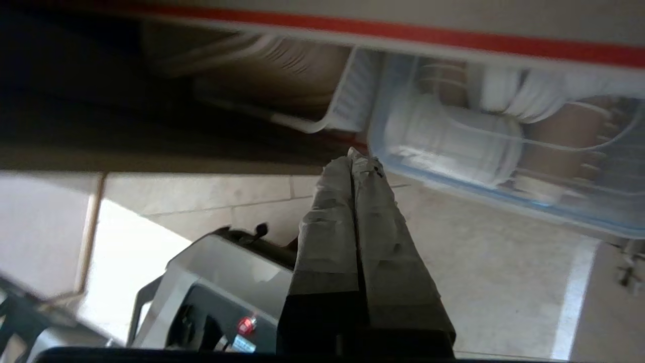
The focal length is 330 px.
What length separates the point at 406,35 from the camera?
18.2cm

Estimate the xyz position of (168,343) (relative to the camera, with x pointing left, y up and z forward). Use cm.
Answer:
(30.2, -31.1, 62.3)

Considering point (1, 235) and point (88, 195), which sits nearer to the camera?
point (1, 235)

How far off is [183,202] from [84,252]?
1.554 feet

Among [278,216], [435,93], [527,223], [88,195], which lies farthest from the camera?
[88,195]

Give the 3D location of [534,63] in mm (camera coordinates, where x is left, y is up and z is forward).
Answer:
(-105, 59, 159)

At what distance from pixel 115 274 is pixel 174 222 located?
1.072ft

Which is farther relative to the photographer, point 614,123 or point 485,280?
point 485,280

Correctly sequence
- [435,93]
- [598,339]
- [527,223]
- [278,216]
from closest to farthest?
[435,93]
[598,339]
[527,223]
[278,216]

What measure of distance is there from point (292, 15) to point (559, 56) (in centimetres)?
15.4

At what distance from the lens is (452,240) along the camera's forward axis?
638 millimetres

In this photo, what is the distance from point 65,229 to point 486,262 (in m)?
1.21

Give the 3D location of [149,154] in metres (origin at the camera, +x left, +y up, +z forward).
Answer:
(0.122, 0.020, 0.226)

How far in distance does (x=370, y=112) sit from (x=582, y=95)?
324 millimetres

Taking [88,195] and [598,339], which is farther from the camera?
[88,195]

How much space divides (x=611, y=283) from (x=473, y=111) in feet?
1.04

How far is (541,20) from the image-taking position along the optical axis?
0.16m

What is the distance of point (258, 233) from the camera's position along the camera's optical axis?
61.5cm

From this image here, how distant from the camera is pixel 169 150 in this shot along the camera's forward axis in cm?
25.7

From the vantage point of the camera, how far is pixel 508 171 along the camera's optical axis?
337 mm

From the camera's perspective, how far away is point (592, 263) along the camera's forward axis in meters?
0.50

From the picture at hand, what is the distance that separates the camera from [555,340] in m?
0.56

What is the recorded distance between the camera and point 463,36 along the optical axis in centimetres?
17.0
